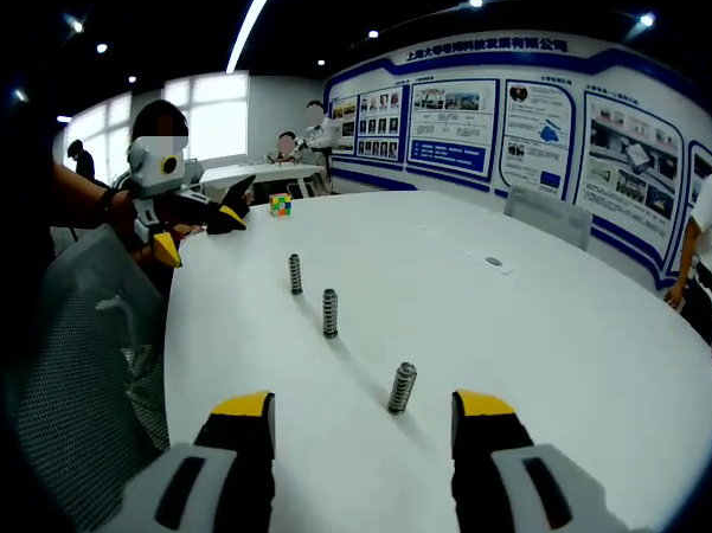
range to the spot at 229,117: 345.1 centimeters
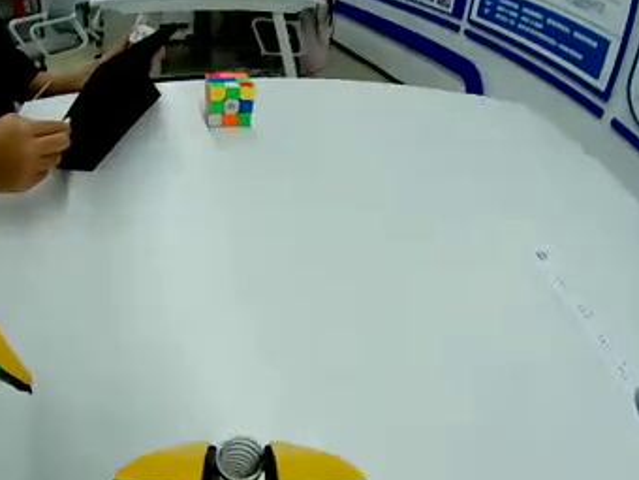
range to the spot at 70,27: 184.5 centimeters
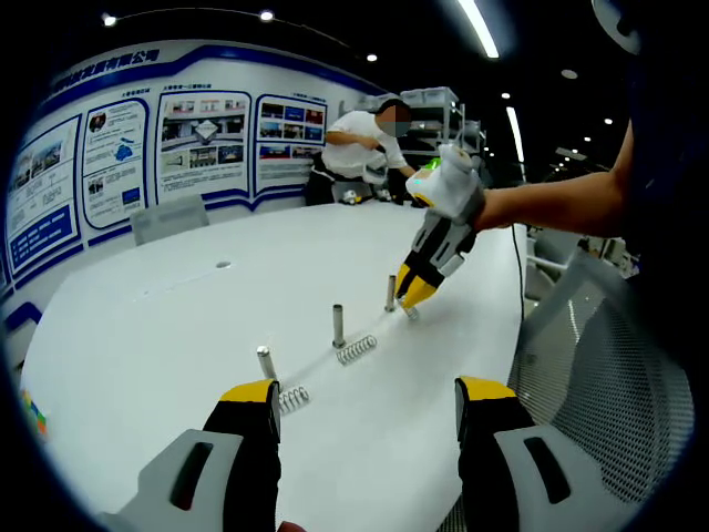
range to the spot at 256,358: 25.1 centimeters
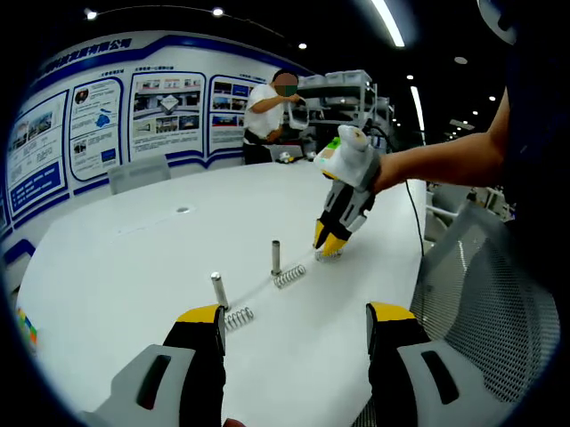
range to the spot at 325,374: 14.0 centimeters
